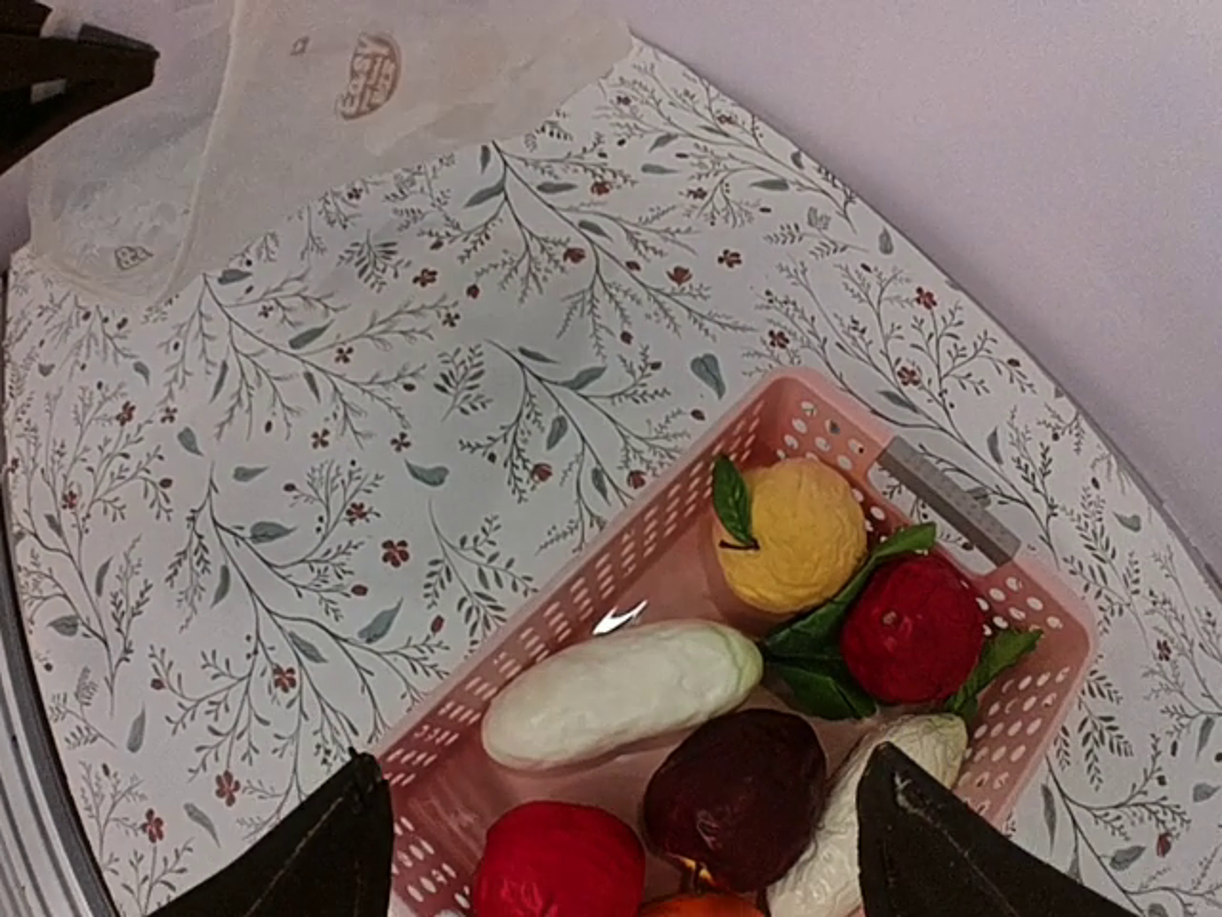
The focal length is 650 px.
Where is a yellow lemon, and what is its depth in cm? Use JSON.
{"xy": [808, 524], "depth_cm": 27.0}
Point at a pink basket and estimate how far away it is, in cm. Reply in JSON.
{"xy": [455, 812], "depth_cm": 27.9}
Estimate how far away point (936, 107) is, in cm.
37.3
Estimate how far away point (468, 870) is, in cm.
26.2
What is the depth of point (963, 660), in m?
0.254
